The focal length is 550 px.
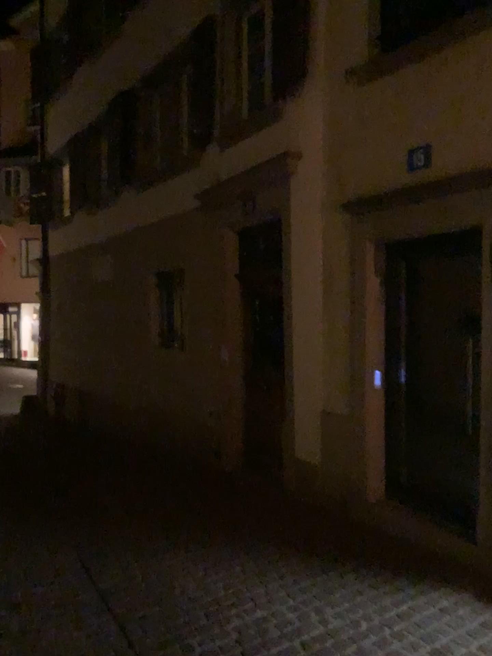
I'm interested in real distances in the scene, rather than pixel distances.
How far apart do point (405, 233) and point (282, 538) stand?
91.6 inches

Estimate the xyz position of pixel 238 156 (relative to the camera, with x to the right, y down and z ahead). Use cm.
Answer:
(-6, -145, 484)

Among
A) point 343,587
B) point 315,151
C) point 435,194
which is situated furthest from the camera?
point 315,151

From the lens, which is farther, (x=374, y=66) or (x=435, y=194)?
(x=374, y=66)

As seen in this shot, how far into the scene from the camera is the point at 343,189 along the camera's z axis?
14.0 feet

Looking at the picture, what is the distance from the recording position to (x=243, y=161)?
4812 mm

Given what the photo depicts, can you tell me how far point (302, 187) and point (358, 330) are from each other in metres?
1.32

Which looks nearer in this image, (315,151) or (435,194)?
(435,194)

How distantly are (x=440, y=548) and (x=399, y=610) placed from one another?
0.74 m

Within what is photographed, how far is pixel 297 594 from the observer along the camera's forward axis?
317 cm

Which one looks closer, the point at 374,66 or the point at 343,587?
the point at 343,587

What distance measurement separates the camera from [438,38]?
350 cm

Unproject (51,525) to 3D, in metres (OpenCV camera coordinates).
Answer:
(-1.58, 1.67, 4.50)

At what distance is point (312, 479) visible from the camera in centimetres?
462

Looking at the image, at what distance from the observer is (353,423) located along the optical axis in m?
4.26

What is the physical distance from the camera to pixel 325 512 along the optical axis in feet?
14.4

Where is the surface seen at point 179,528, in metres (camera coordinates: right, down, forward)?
(-0.52, 1.64, 4.36)

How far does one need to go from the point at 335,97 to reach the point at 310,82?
29 cm

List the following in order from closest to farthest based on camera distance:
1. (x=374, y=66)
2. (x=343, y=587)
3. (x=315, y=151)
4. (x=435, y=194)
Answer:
(x=343, y=587)
(x=435, y=194)
(x=374, y=66)
(x=315, y=151)

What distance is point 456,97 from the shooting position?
3416mm

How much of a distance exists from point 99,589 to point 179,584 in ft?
1.63

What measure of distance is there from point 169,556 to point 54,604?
828mm

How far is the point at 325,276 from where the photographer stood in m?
4.38
